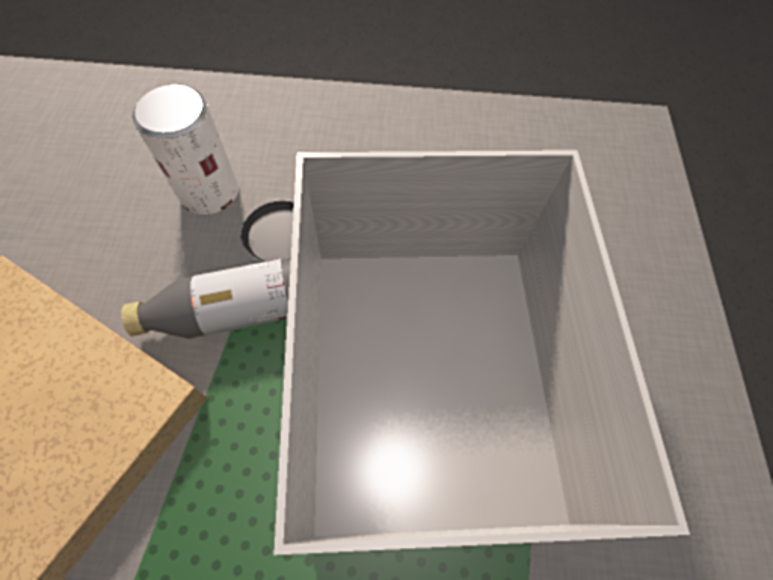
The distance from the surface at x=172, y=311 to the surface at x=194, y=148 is 15 centimeters.
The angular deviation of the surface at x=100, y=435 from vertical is 90°.
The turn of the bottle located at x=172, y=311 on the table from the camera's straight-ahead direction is 72°.
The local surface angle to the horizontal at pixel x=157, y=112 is 0°.
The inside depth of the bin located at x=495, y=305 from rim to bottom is 15 centimeters.
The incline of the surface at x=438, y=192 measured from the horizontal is 90°.
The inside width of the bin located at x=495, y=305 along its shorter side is 21 centimeters.
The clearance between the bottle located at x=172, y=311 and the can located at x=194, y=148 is 9 centimeters.
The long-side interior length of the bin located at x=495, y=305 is 26 centimeters.
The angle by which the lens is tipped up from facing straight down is 27°.
